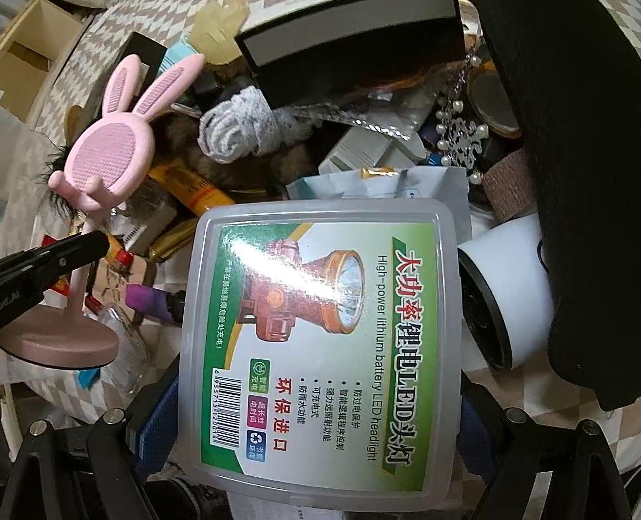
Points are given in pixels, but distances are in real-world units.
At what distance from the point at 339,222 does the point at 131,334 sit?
27.5cm

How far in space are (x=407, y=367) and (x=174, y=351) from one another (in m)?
0.234

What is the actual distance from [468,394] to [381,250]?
0.052 m

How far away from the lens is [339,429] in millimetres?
75

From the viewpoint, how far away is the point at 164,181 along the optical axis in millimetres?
233

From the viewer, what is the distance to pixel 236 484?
0.074m

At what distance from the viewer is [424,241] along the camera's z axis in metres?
0.086

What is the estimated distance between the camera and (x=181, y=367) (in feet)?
0.286

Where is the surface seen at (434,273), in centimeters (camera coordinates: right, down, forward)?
(3.3, 0.4, 8.3)

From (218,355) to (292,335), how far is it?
25mm

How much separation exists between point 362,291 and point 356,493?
0.203 feet

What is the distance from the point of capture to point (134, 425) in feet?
0.204

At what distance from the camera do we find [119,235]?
10.38 inches

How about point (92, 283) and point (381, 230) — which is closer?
point (381, 230)

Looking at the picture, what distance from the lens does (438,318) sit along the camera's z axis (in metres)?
0.079

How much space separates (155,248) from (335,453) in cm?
25.9

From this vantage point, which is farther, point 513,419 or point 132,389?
point 132,389

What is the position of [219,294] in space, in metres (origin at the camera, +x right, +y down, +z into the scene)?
(-0.032, 0.011, 0.092)

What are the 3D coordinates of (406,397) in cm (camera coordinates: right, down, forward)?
(2.4, 3.8, 7.5)

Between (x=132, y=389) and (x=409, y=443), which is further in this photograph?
(x=132, y=389)

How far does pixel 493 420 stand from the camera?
0.213 ft
